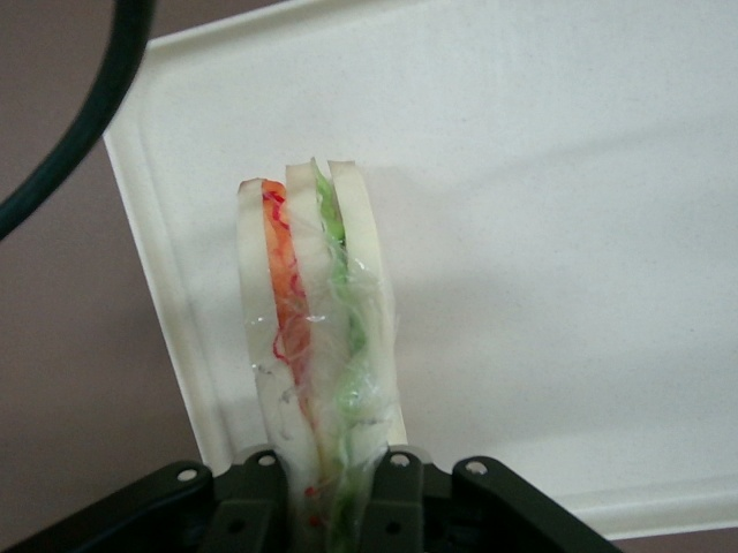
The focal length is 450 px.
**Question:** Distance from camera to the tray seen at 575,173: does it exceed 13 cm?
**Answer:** Yes

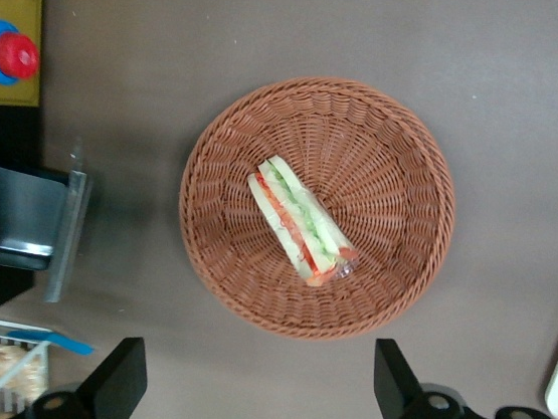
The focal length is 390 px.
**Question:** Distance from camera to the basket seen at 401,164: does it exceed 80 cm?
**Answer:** No

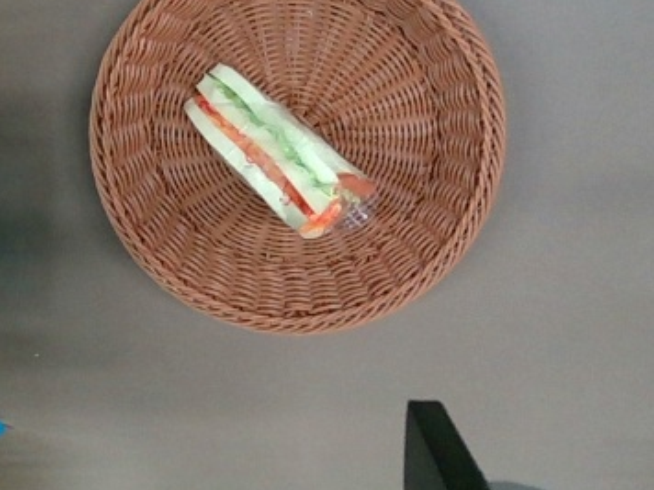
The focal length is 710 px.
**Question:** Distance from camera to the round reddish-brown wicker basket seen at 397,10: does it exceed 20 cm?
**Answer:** Yes

